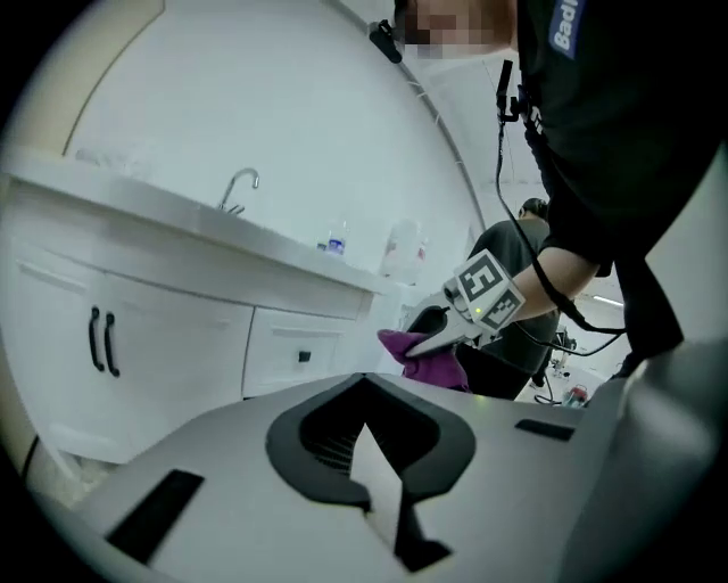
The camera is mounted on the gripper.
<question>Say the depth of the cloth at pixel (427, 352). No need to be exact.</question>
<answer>Approximately 25 centimeters.</answer>
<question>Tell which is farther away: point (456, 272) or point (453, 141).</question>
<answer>Point (453, 141).</answer>
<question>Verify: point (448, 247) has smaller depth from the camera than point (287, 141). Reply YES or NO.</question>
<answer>NO.</answer>
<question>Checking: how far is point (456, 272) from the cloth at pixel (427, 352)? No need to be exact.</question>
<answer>Approximately 13 centimeters.</answer>
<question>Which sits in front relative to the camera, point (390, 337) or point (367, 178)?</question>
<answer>Point (390, 337).</answer>
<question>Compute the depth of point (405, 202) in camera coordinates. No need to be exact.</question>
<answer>Approximately 131 centimeters.</answer>
